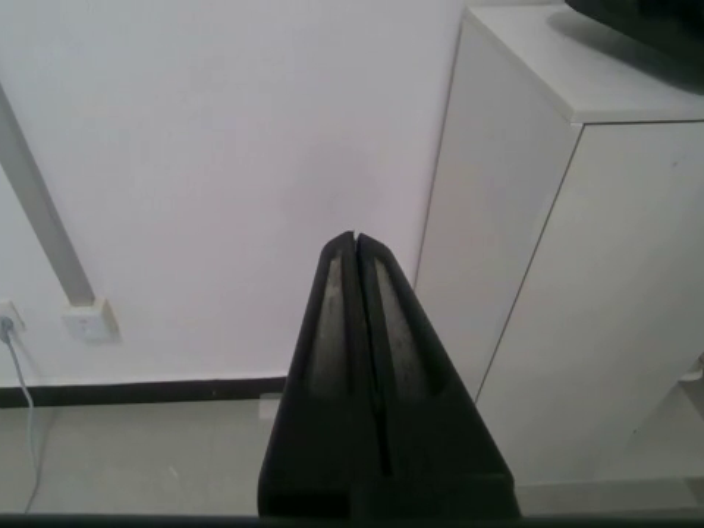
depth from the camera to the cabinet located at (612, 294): 18.3 in.
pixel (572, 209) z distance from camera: 15.2 in.
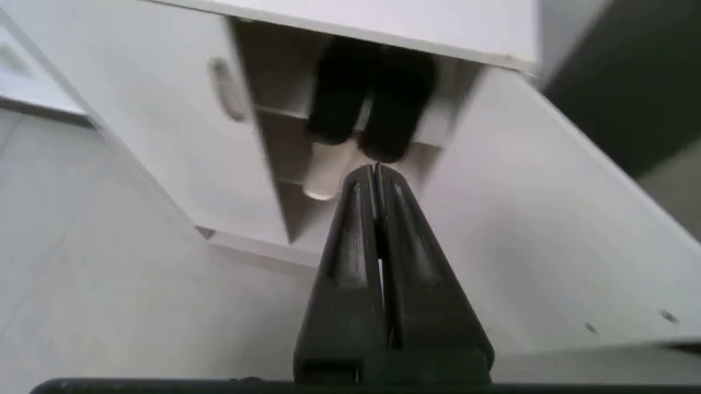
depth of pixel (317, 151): 29.7 in.
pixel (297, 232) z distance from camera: 38.2 in.
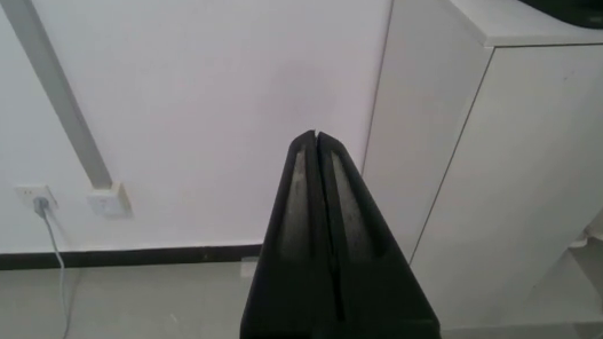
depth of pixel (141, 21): 22.3 in.
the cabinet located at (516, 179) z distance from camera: 18.0 in.
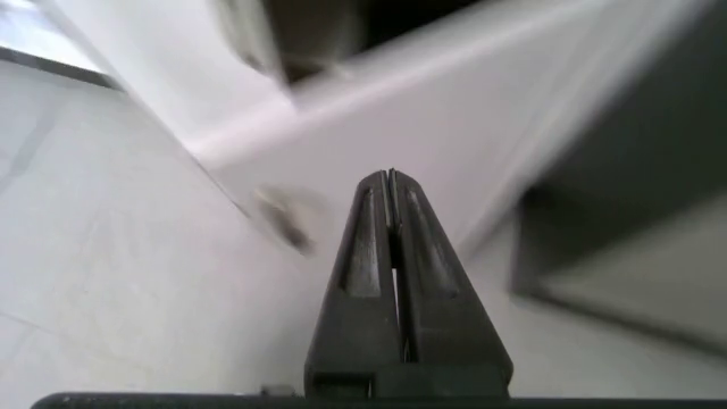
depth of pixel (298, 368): 34.9 in.
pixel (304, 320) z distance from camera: 36.4 in.
